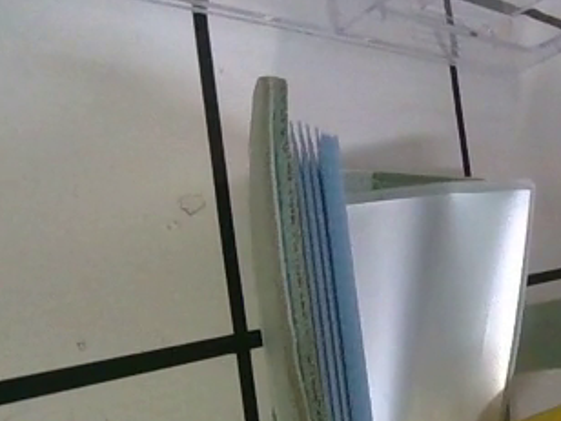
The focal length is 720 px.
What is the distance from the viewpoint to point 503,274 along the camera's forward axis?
18.6 centimetres

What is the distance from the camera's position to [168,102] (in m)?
0.151

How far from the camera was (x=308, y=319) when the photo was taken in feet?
0.299

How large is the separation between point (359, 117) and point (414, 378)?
0.228 ft

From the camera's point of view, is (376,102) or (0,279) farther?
(376,102)

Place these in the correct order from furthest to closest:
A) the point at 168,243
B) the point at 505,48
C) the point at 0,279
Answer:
the point at 505,48, the point at 168,243, the point at 0,279

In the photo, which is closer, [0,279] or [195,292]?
[0,279]

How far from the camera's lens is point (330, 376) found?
92 mm

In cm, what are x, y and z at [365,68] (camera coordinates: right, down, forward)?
(2.3, -3.8, 19.8)

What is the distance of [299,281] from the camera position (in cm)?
9.1

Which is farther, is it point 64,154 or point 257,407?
point 257,407

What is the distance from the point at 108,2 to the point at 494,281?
114mm

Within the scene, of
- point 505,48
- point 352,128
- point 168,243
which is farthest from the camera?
point 505,48

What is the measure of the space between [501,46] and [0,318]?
7.66 inches

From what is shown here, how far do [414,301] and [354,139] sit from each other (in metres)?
0.046

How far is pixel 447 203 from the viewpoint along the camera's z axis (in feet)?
0.564

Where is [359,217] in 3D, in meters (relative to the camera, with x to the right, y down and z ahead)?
(0.018, 0.002, 0.159)

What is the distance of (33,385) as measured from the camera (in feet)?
0.402

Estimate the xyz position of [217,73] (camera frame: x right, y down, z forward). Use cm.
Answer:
(-1.3, -3.0, 16.1)

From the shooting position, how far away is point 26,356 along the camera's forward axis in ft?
0.402

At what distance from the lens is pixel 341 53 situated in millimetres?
191

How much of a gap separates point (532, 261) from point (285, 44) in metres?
0.126
